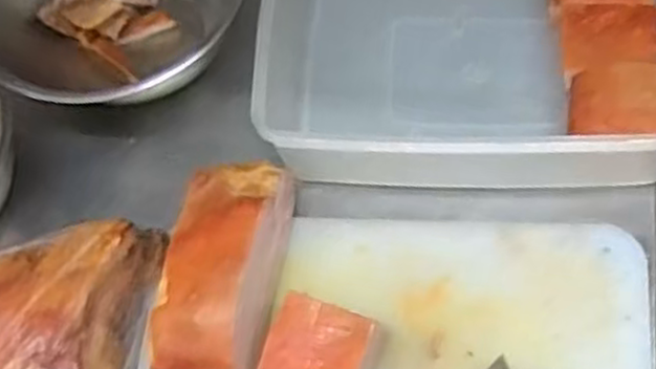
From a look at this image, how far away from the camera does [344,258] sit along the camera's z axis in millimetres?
613

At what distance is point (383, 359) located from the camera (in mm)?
579

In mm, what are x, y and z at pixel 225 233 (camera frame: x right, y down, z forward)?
(-70, 37, 572)

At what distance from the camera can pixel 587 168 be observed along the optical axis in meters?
0.627

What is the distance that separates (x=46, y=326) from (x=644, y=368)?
43.6cm

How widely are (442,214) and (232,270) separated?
0.654 feet

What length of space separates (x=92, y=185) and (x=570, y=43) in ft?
1.415

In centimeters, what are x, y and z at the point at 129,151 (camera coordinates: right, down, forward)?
(-16.9, -2.5, 72.6)

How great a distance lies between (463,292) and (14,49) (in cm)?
44.8

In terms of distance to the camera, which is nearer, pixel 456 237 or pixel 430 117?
pixel 456 237

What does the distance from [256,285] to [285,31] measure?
273 millimetres

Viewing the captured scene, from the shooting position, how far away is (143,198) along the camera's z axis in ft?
2.420

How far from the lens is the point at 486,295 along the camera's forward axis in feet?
1.880

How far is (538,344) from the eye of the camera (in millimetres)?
543

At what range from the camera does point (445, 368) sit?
56.4 centimetres

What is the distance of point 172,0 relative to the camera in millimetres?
774

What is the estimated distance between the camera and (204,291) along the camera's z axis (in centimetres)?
54.7

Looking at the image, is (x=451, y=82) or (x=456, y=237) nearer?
(x=456, y=237)

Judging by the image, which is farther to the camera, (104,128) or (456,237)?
(104,128)

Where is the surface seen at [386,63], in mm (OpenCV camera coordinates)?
(58, -110, 724)

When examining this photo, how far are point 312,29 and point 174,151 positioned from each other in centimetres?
16.9
